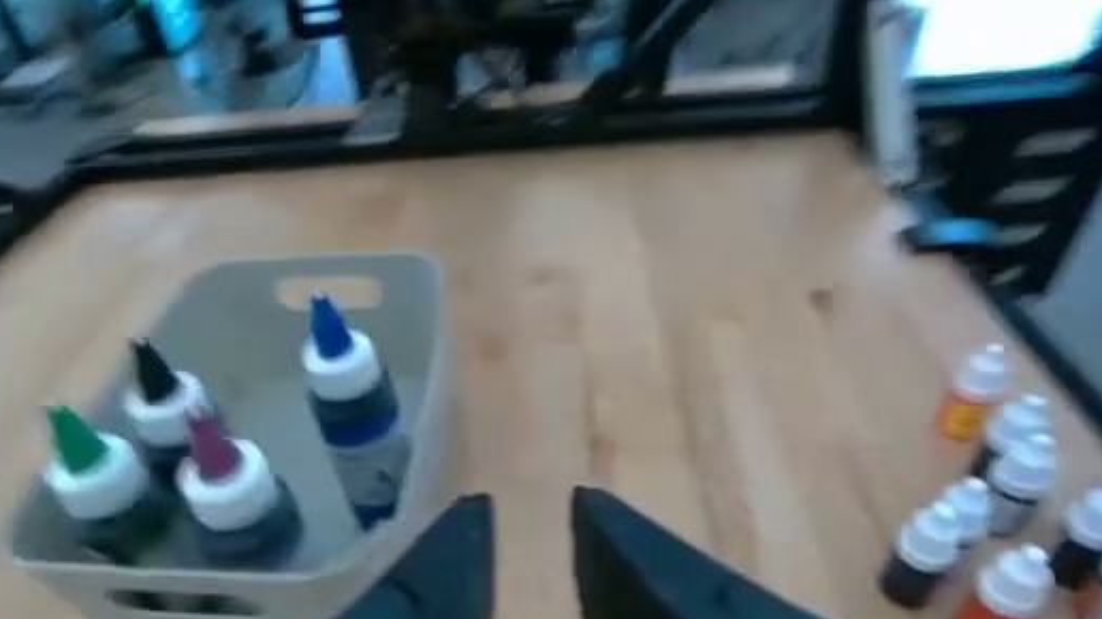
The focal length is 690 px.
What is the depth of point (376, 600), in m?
0.070
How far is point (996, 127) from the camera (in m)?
0.576
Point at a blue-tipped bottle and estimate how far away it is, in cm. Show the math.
Pixel: (355, 404)
Opposite edges: (318, 421), (394, 391)
Span in the image = sqrt((394 - 318)^2 + (421 - 391)^2) = 82 px
Real span: about 3.2 cm
Distance = focal length * real span / span in the image = 690 * 3.2 / 82 = 26.9 cm
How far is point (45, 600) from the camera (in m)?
0.319
